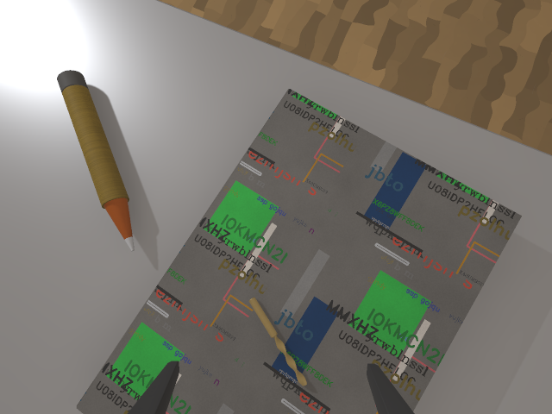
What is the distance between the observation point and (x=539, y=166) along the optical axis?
217 mm

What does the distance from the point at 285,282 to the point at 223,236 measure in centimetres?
4.6

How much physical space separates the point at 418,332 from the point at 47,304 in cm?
23.6

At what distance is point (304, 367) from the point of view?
188 millimetres

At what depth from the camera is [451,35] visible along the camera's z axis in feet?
3.38

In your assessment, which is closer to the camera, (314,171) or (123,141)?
(314,171)

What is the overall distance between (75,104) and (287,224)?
0.17 meters

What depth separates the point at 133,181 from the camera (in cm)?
23.9

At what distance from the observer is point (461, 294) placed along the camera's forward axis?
18.8 centimetres

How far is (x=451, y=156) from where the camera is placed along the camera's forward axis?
22.3 cm

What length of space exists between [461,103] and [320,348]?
3.374 ft

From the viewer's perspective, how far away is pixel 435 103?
99.8cm

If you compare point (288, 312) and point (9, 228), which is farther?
point (9, 228)

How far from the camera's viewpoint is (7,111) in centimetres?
25.8

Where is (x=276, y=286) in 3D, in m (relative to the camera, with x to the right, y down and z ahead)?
(0.000, 0.046, 0.197)

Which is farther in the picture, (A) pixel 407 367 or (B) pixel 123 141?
(B) pixel 123 141

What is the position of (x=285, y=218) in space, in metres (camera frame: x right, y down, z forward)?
(0.005, 0.007, 0.203)
